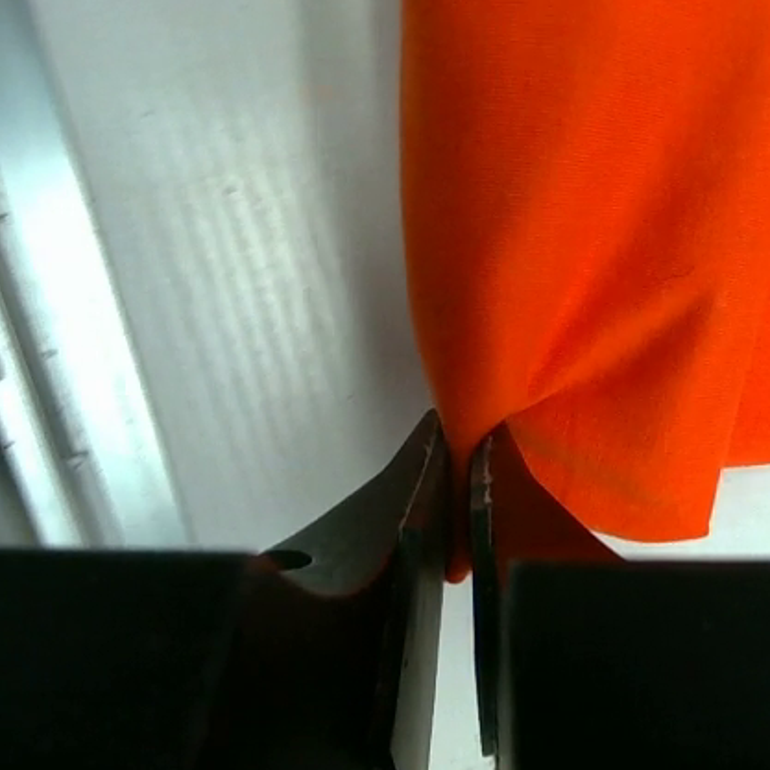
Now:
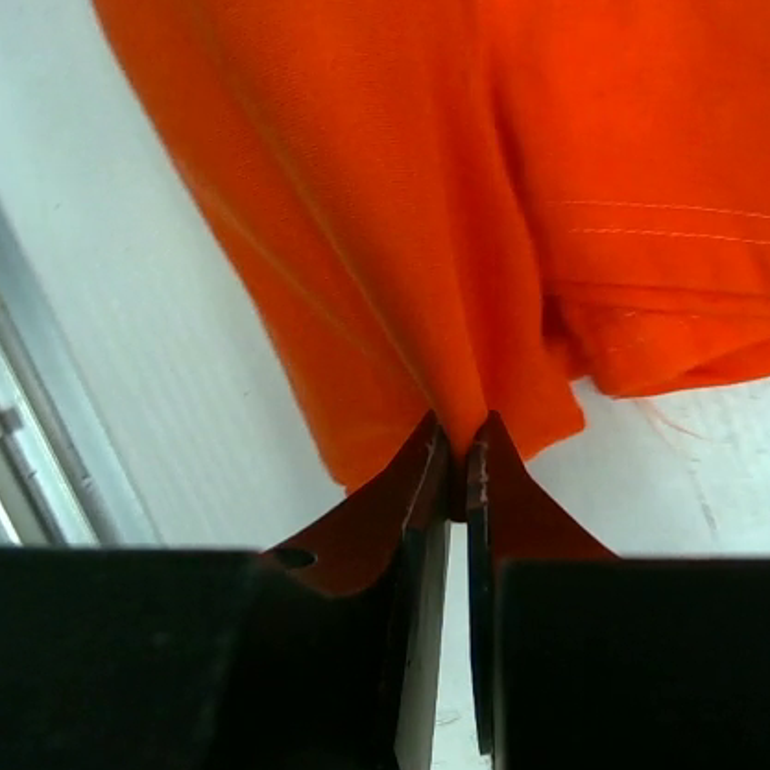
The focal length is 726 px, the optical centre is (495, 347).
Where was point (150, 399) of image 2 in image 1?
[218, 380]
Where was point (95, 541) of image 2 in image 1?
[81, 538]
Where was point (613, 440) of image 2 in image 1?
[748, 499]
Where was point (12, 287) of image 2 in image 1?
[26, 197]
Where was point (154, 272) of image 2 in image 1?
[259, 222]
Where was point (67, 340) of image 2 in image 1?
[115, 287]
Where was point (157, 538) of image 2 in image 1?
[183, 546]
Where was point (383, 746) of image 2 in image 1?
on the gripper
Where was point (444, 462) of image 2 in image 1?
on the gripper
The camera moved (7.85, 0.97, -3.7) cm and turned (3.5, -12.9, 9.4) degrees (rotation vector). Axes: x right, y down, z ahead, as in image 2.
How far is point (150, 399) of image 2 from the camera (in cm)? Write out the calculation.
In image 1: (218, 380)
Lens distortion: small
Corrected for the turn = (218, 380) rotated by (-3.5, 12.9, -9.4) degrees = (403, 451)
Parallax in x = 403 - 150 = 253 px
Pixels from centre = 403 - 495 = -92 px
Depth = (focal length * move right - pixels from centre * move ahead) / parallax = (726 * 7.85 - (-92) * (-3.7)) / 253 = (5699.1 - 340.4) / 253 = 5358.7 / 253 = 21.2 cm
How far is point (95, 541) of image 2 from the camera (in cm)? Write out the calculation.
In image 1: (81, 538)
Lens distortion: small
Corrected for the turn = (81, 538) rotated by (-3.5, 12.9, -9.4) degrees = (306, 615)
Parallax in x = 306 - 95 = 211 px
Pixels from centre = 306 - 495 = -189 px
Depth = (focal length * move right - pixels from centre * move ahead) / parallax = (726 * 7.85 - (-189) * (-3.7)) / 211 = (5699.1 - 699.3) / 211 = 4999.8 / 211 = 23.7 cm
